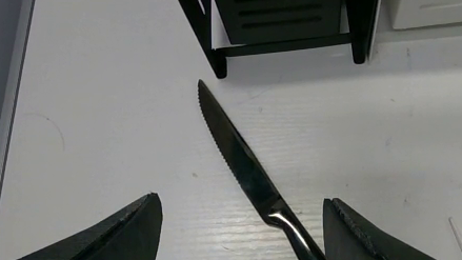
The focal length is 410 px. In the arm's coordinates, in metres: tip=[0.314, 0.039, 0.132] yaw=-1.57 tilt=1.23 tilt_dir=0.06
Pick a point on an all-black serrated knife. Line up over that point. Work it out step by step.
All-black serrated knife: at (252, 177)
Where the gripper would land: (279, 249)
Offset right in the image ≈ -0.018 m
Offset up in the image ≈ 0.047 m
Image right, in the arm's axes = (cos(yaw), sin(yaw)) = (cos(-1.57), sin(-1.57)) = (0.001, -1.000)
Image up, in the arm's axes = (-sin(yaw), cos(yaw)) = (1.000, 0.001)
Move = offset right × image right + offset up × image up = -0.018 × (0.001, -1.000) + 0.047 × (1.000, 0.001) = (0.047, 0.018) m
Goal = tip + move = (0.314, 0.039) + (0.047, 0.018) = (0.361, 0.057) m
Distance to move = √(0.047² + 0.018²) = 0.050 m
Lined up to begin with (within 0.02 m)? 0.050 ≥ 0.02, so no
